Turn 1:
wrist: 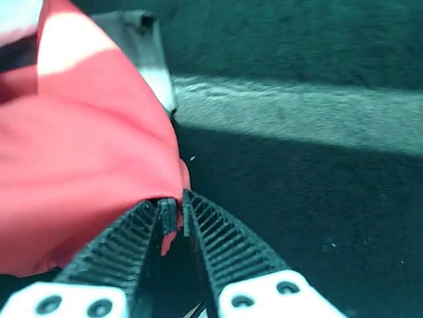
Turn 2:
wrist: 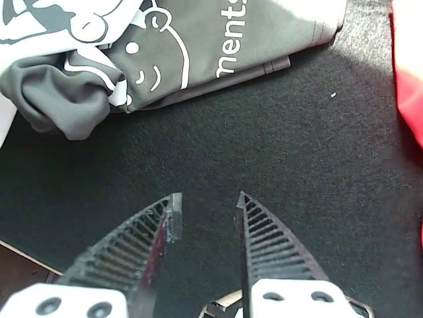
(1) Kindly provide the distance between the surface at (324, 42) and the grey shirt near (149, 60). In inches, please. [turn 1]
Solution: 6.2 inches
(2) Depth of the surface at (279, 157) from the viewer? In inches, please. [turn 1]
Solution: 11.2 inches
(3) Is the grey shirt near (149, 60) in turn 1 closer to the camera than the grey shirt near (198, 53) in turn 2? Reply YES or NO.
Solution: NO
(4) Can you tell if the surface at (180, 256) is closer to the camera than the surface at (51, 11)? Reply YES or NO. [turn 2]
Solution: NO
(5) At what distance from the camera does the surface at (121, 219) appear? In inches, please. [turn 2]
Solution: 10.4 inches
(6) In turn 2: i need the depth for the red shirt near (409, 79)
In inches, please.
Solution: 8.4 inches
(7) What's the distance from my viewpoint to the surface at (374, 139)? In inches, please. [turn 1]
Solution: 11.0 inches
